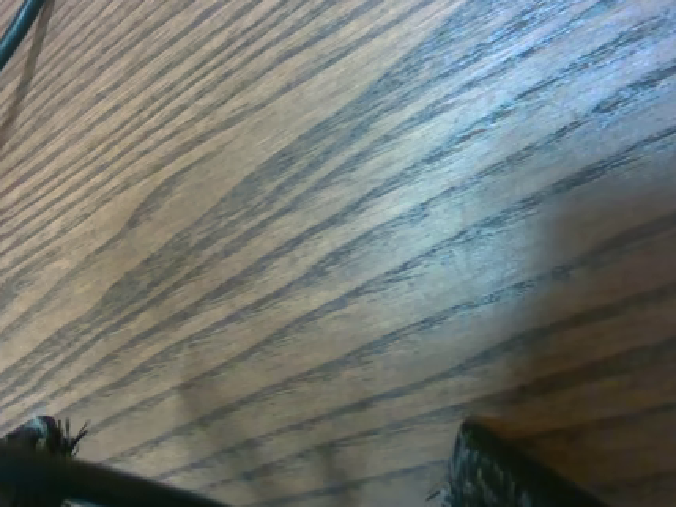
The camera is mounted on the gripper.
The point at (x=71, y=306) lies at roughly 0.145 m from the camera.
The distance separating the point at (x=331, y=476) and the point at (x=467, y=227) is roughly 0.062 m.
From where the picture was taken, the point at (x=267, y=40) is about 0.113 m away.
